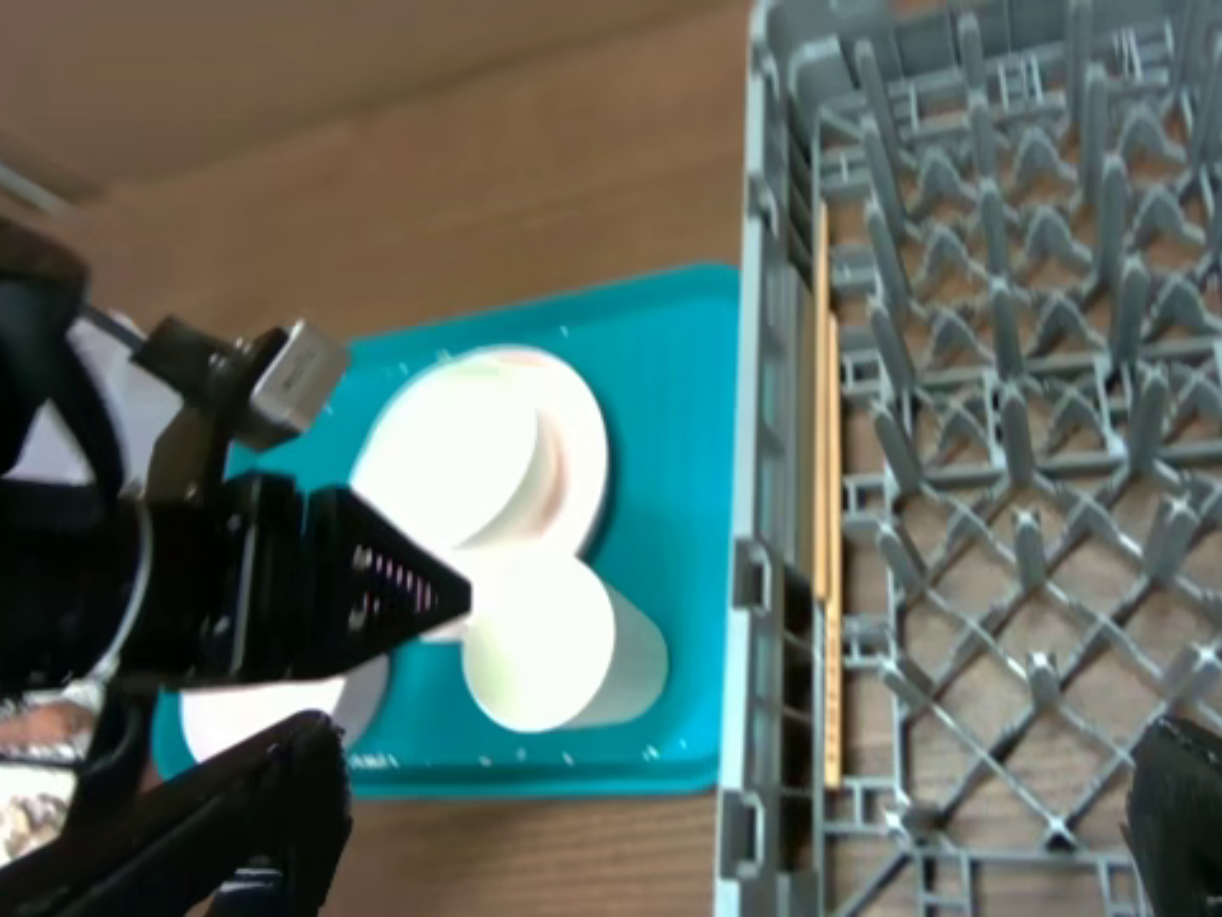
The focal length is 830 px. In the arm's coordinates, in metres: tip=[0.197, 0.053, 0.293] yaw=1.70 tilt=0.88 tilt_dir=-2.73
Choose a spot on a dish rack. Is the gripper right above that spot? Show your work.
Dish rack: pixel (1182, 215)
Going straight down, the gripper lands at: (962, 796)
Offset right in the image ≈ 0.138 m
Offset up in the image ≈ 0.275 m
Image right, in the arm's axes = (cos(yaw), sin(yaw)) = (cos(1.70), sin(1.70)) = (-0.129, 0.992)
Image up, in the arm's axes = (-sin(yaw), cos(yaw)) = (-0.992, -0.129)
Move = offset right · image right + offset up · image up = 0.138 · (-0.129, 0.992) + 0.275 · (-0.992, -0.129) = (-0.291, 0.101) m
Target = tip + move = (0.197, 0.053) + (-0.291, 0.101) = (-0.094, 0.154) m
Length of the move = √((-0.291)² + 0.101²) = 0.308 m
Lined up (within 0.02 m)? 0.308 ≥ 0.02, so no
